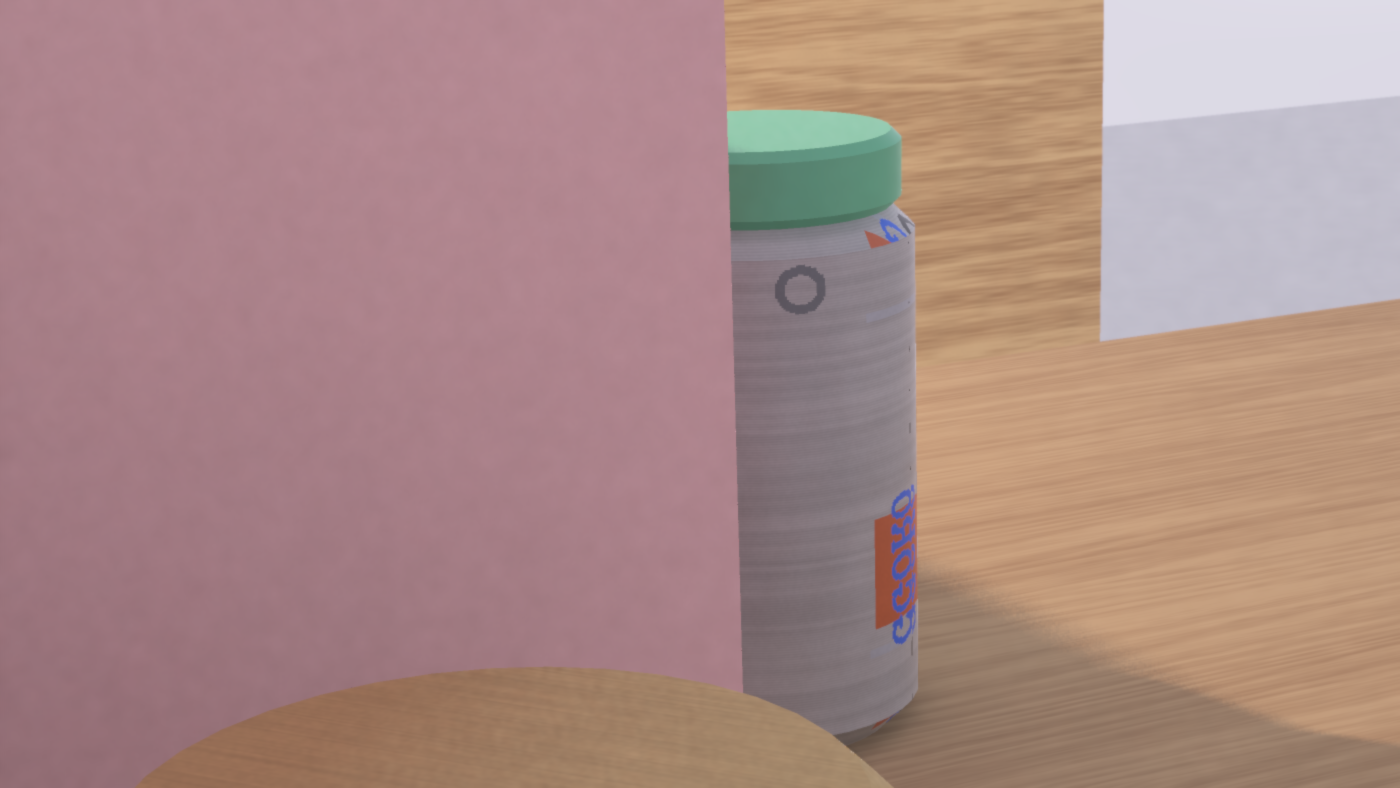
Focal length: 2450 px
Q: Going by depth from the camera, is the point at 1151,123 the nearer one relative to the point at 1286,643?
A) No
B) Yes
A: A
Q: What's the distance to the point at 577,740 from the camera position?
A) 51 centimetres
B) 76 centimetres
C) 34 centimetres
D) 23 centimetres
A: D
Q: At what distance from the camera does the point at 761,620 appear?
A) 76 centimetres
B) 48 centimetres
A: B
Q: Depth reading at the point at 948,584?
A) 123 centimetres
B) 59 centimetres
A: B
Q: Estimate the distance from the camera to the point at 710,435.
A) 287 centimetres
B) 139 centimetres
C) 67 centimetres
D) 32 centimetres
A: D
Q: How far is the point at 11,387 from where the picture was taken?
A) 14 centimetres
B) 19 centimetres
C) 40 centimetres
D) 28 centimetres
A: D
Q: Please estimate how far the point at 761,620 lies from the point at 1286,643.
A) 4 centimetres
B) 8 centimetres
C) 14 centimetres
A: C
